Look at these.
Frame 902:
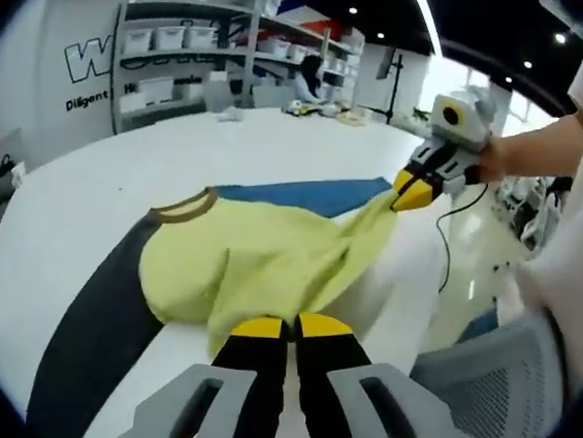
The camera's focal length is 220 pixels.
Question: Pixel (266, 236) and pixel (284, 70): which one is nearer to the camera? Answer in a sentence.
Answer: Out of pixel (266, 236) and pixel (284, 70), closest to the camera is pixel (266, 236).

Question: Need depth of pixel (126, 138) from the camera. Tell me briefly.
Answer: Pixel (126, 138) is at a depth of 659 mm.

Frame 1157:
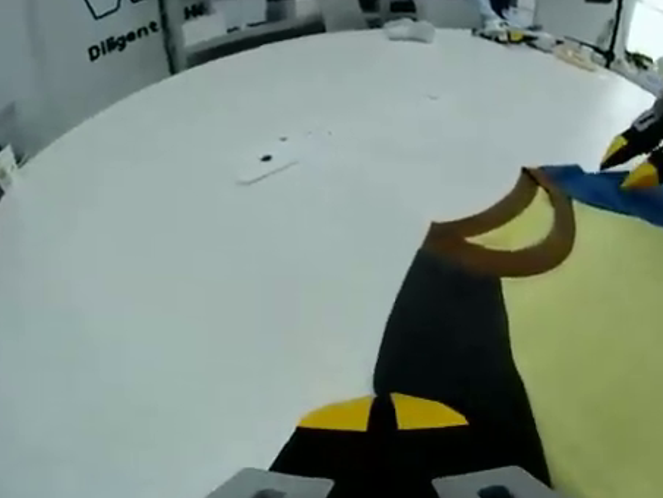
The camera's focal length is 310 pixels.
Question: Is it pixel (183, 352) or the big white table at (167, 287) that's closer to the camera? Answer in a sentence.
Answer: Out of pixel (183, 352) and the big white table at (167, 287), closest to the camera is pixel (183, 352).

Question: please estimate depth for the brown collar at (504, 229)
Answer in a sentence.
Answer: The z-distance from the camera to the brown collar at (504, 229) is 177 mm.

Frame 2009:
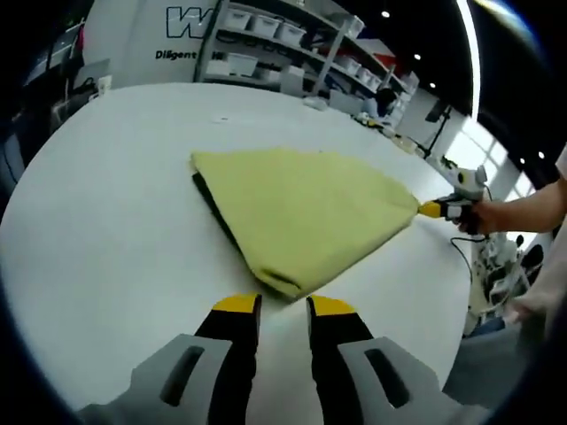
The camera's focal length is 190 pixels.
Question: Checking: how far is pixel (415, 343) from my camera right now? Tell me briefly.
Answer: Measured from the camera, pixel (415, 343) is 127 mm away.

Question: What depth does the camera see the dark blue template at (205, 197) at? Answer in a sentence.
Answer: From where the picture was taken, the dark blue template at (205, 197) is about 182 mm away.

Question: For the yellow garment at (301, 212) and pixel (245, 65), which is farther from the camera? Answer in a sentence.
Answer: As for the yellow garment at (301, 212) and pixel (245, 65), the farther away is pixel (245, 65).

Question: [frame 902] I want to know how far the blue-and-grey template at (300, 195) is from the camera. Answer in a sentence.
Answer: From the look of it, the blue-and-grey template at (300, 195) is 447 mm from the camera.

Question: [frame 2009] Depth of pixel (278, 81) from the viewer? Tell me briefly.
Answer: The distance from the camera to pixel (278, 81) is 1876 mm.

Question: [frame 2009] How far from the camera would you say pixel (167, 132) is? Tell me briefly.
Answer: The depth of pixel (167, 132) is 252 mm.

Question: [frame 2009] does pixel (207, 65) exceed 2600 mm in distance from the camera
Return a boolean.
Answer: false

